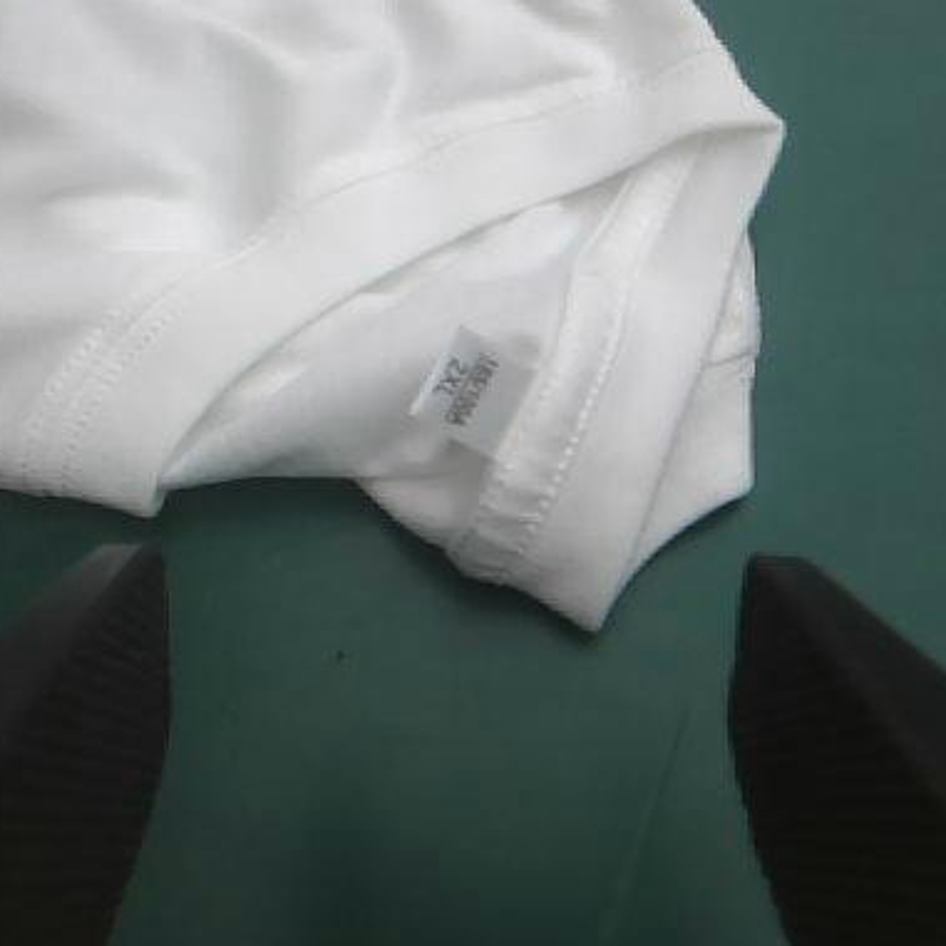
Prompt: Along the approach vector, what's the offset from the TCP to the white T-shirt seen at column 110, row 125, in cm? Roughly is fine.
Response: Looking down the gripper's axis, the fingertips are behind the white T-shirt seen at column 110, row 125 by 13 cm.

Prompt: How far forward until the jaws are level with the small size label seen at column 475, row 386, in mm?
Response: Counting only the direction the gripper points, the small size label seen at column 475, row 386 is ahead of the jaw tips by 66 mm.

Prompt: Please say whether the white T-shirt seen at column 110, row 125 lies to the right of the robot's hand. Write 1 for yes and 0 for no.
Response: 0

